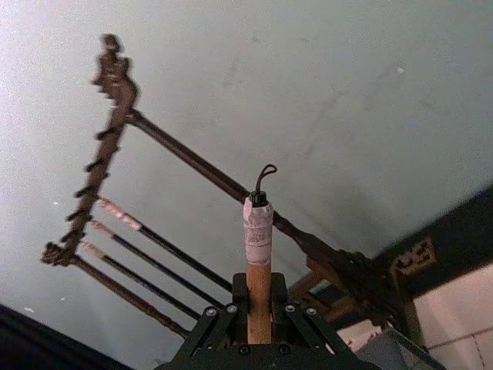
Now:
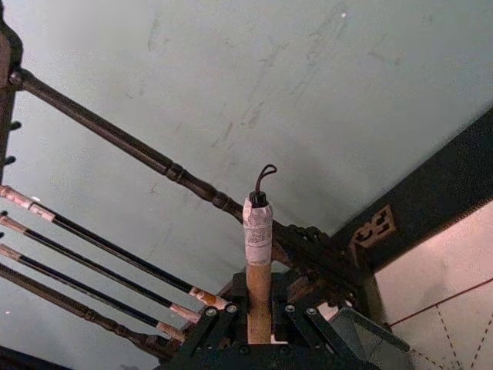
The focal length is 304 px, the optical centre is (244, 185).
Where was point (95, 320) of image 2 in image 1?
[154, 315]
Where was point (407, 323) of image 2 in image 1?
[444, 348]
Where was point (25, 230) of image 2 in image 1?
[113, 235]
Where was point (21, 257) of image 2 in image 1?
[105, 256]
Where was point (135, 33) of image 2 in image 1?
[214, 75]
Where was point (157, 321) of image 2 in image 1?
hidden
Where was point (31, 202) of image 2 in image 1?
[123, 213]
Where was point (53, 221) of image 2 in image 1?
[139, 230]
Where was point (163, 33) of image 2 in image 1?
[238, 76]
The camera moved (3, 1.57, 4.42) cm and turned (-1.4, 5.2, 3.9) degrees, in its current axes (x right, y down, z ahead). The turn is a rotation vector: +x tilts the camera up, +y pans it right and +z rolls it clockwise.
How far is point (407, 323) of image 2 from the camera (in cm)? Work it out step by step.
In image 1: (444, 348)
Lens distortion: small
With the camera's turn undone = (444, 348) rotated by (1.4, -5.2, -3.9) degrees = (414, 318)
Shift in x = 414 − 407 = 7 px, too small to triangulate
Estimated depth ≈ 22.3 cm
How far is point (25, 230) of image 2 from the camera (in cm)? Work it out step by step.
In image 1: (113, 235)
Lens distortion: small
With the camera's turn undone = (113, 235) rotated by (1.4, -5.2, -3.9) degrees = (83, 240)
Shift in x = 83 − 25 = 58 px
Pixels from centre = 83 − 244 = -161 px
Depth = (focal length × move right − pixels from centre × move ahead) ÷ shift = (304 × 3 − (-161) × 4.42) ÷ 58 = (912 − (-711.62)) ÷ 58 = 1623.62 ÷ 58 = 28.0 cm
